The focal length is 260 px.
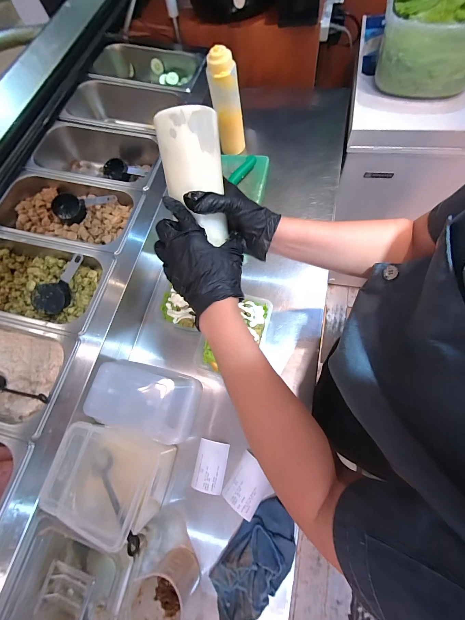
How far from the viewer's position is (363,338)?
0.939 feet

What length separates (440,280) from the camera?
7.96 inches

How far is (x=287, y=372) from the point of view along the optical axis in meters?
0.499

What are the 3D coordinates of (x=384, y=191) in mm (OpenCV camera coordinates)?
(455, -354, 780)

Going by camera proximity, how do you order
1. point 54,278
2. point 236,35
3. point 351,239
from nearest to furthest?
point 351,239 → point 54,278 → point 236,35

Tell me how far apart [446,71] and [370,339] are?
0.727 m

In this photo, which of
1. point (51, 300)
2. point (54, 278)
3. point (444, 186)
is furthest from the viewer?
point (444, 186)

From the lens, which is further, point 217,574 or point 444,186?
point 444,186

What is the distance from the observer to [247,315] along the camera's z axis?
0.504 m

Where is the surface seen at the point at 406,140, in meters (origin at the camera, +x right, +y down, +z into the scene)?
(0.430, -0.419, 0.647)

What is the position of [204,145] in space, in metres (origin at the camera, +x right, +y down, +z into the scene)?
(-0.032, -0.188, 0.298)

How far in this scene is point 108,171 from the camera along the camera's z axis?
69.0 cm

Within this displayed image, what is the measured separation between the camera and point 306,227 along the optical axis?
1.122 feet

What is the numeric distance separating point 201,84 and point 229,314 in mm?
750

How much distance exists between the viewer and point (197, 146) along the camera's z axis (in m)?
0.296

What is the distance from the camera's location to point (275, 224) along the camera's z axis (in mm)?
329

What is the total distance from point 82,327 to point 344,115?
34.44 inches

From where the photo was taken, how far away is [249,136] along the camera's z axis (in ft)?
2.406

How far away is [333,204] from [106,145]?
1.987 feet

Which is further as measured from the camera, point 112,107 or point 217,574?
point 112,107

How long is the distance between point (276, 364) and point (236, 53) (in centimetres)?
100.1

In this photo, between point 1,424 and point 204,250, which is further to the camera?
point 1,424

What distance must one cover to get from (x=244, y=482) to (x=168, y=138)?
0.503 m
